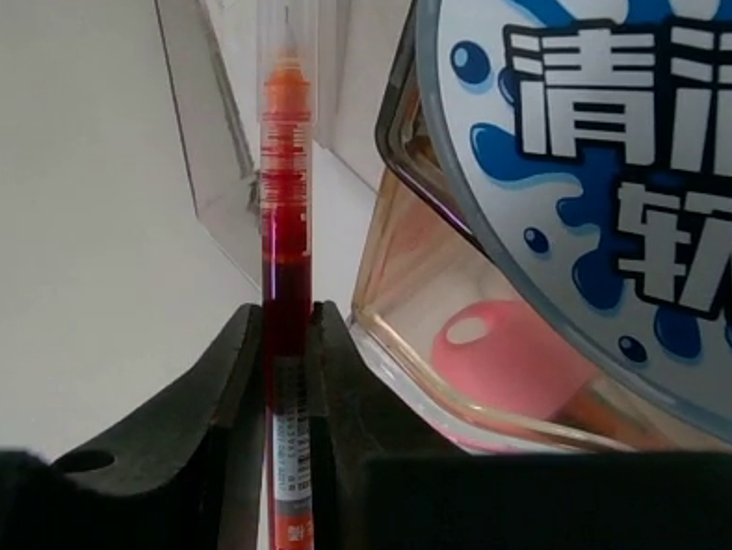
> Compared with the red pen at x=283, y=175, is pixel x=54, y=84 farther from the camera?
Yes.
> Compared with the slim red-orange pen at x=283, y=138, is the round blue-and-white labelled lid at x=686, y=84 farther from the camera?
No.
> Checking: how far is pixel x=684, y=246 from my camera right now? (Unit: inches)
2.7
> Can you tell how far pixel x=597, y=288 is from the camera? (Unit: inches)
3.2
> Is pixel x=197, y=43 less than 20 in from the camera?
Yes.
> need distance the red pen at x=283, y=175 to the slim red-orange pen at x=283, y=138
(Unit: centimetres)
0.6
